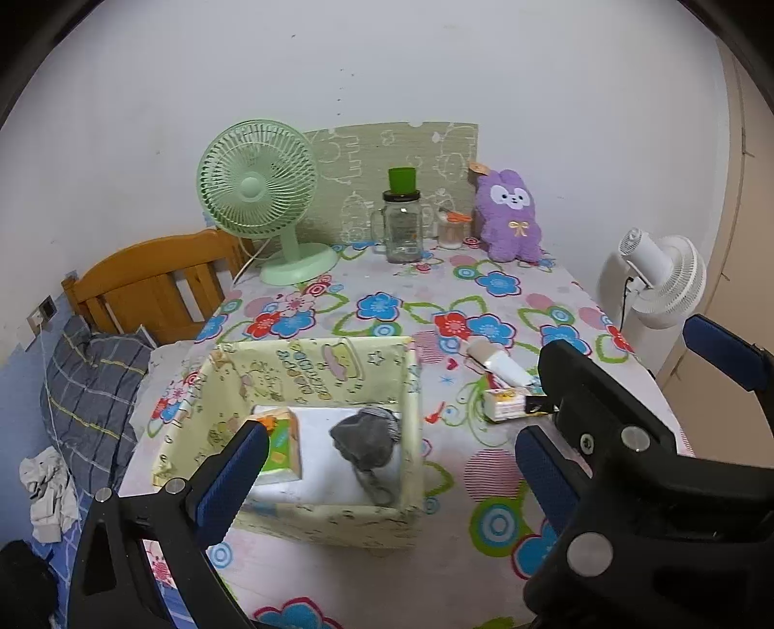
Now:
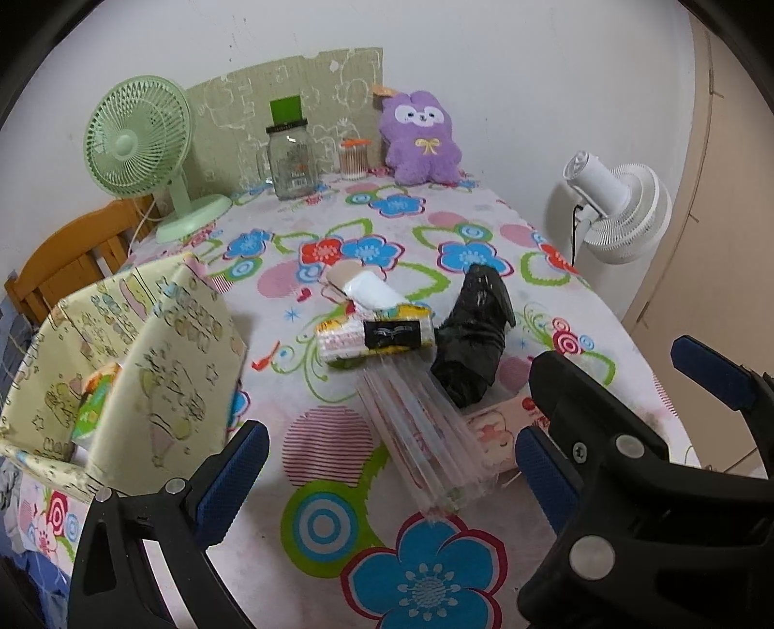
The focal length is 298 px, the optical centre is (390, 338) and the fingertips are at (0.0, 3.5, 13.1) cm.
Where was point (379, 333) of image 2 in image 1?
[533, 404]
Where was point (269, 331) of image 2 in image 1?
[431, 392]
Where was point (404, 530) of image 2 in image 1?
[544, 523]
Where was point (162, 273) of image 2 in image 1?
[378, 348]
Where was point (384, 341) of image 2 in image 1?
[535, 409]
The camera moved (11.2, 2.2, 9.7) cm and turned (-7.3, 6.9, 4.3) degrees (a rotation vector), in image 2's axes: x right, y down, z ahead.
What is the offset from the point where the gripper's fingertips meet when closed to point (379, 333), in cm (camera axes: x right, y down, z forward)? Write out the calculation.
In image 1: (533, 404)
Lens distortion: too large to triangulate
Estimated depth ≈ 17.6 cm
Right of the camera = (x - centre x) · depth / focal length = (379 - 390) · 17.6 / 298 = -0.6 cm
Down from the camera = (y - centre y) · depth / focal length = (333 - 338) · 17.6 / 298 = -0.3 cm
Offset = (right, down, depth) - fingertips = (-0.6, -0.3, 17.6) - (0.0, 3.5, 13.1) = (-0.6, -3.8, 4.5) cm
Between the fingers? no
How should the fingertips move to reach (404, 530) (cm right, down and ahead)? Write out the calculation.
In image 1: (544, 523)
Lens distortion: too large to triangulate
Estimated depth ≈ 13.5 cm
Right of the camera ≈ 0.8 cm
Down from the camera ≈ 10.2 cm
Offset = (right, down, depth) - fingertips = (0.8, 10.2, 13.5) - (0.0, 3.5, 13.1) = (0.8, 6.7, 0.4) cm
Between the fingers? no
